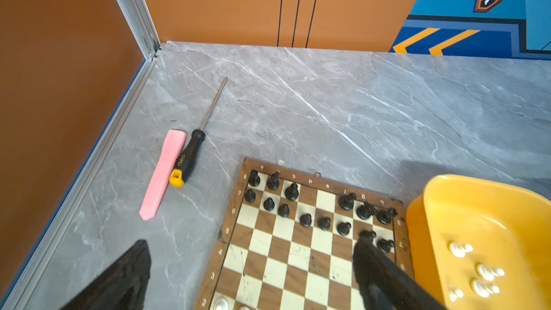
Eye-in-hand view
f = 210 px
the cream-white pawn at pixel x=489, y=274 axial distance ahead of gripper	9.4 cm.
the yellow tub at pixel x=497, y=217 lateral displacement from the fingertips	Right by 34.2 cm.
the board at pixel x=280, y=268 from gripper fingertips	20.3 cm.
the cream-white pawn at pixel x=489, y=274 horizontal side vs hand	Right.
the yellow tub forward distance from tips along the tool axis	14.7 cm.
